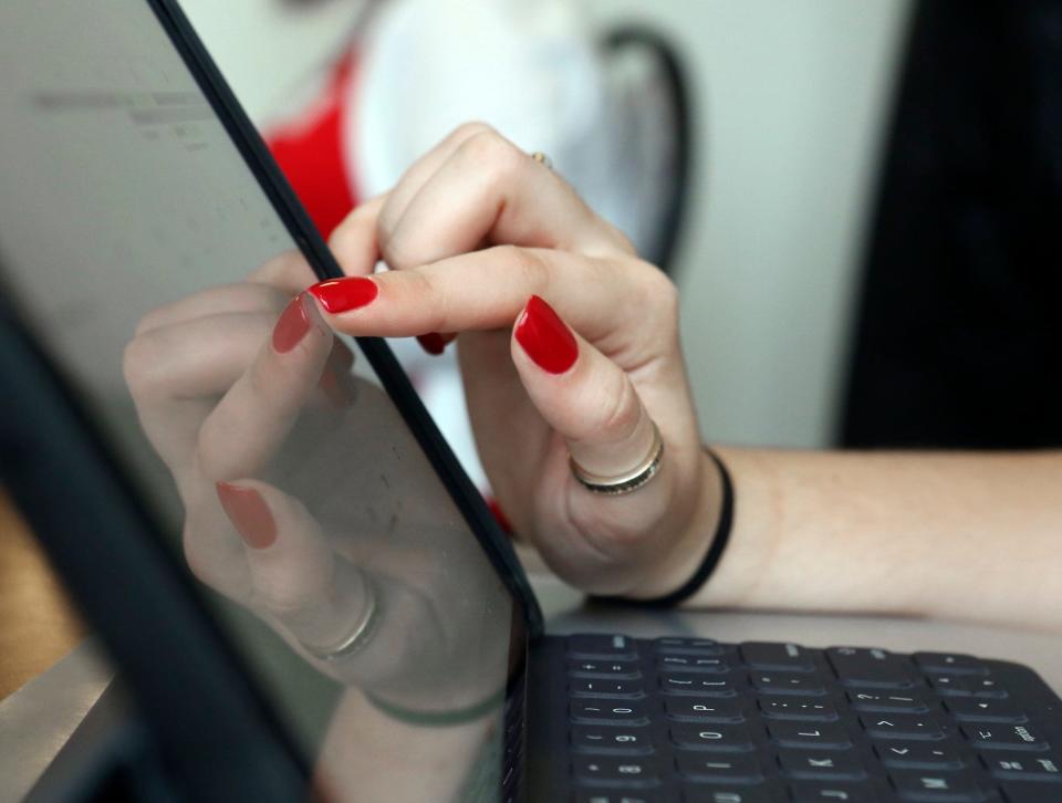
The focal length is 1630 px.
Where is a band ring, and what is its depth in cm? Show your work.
Position in the image: (627, 476)
Endpoints: (582, 486), (663, 457)
Size in pixels = √((663 − 582)² + (486 − 457)²) = 86 px
Actual size ≈ 1.9 cm
Distance = focal length × actual size / size in pixels = 1630 × 1.9 / 86 = 36.0 cm
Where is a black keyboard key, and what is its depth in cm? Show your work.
Position in the image: (810, 734)
Endpoints: (767, 729), (851, 740)
Size in pixels = √((851 − 767)² + (740 − 729)²) = 85 px
Actual size ≈ 1.6 cm
Distance = focal length × actual size / size in pixels = 1630 × 1.6 / 85 = 30.7 cm
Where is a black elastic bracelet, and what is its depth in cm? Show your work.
Position in the image: (708, 556)
Endpoints: (658, 607), (732, 483)
Size in pixels = √((732 − 658)² + (607 − 483)²) = 144 px
Actual size ≈ 3.4 cm
Distance = focal length × actual size / size in pixels = 1630 × 3.4 / 144 = 38.5 cm
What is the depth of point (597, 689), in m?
0.32
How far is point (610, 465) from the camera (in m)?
0.35
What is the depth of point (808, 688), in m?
0.32
